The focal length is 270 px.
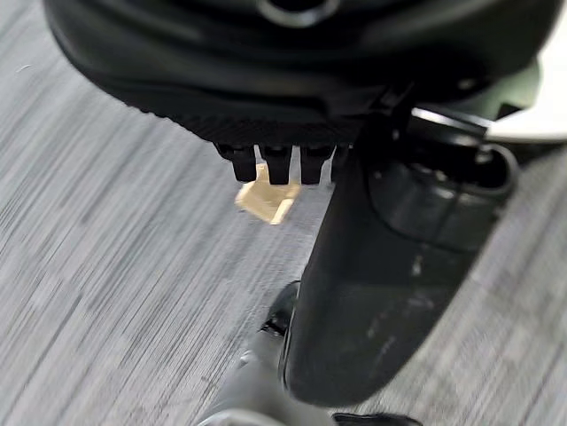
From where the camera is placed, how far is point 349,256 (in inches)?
2.42

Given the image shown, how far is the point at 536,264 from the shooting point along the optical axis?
23.52 inches

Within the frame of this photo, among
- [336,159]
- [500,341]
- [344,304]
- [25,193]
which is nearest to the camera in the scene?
[344,304]

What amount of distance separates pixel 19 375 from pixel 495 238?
3.862 feet

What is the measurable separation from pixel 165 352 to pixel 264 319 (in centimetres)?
24.4

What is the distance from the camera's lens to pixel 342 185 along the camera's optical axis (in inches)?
2.46

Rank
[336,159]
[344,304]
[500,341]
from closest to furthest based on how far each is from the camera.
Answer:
[344,304], [336,159], [500,341]

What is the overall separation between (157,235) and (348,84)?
2.264 ft

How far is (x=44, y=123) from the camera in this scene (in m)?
0.704

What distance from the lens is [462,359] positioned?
1.918 ft

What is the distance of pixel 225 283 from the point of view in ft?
2.061

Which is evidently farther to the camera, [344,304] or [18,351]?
[18,351]

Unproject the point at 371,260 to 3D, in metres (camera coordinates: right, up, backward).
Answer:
(0.016, -0.008, -0.058)

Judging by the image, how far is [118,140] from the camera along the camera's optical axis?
2.220 ft

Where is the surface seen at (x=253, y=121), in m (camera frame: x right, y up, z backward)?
(-0.011, 0.026, -0.067)

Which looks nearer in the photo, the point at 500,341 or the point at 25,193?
the point at 500,341

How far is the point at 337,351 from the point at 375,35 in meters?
0.072

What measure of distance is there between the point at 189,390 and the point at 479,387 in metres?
0.640

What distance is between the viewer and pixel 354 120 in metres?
0.062

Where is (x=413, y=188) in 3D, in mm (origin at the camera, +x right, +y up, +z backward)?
(21, 6, -48)

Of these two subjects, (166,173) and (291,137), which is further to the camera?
(166,173)

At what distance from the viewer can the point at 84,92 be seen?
70.2 cm

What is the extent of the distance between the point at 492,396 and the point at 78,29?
0.806 meters
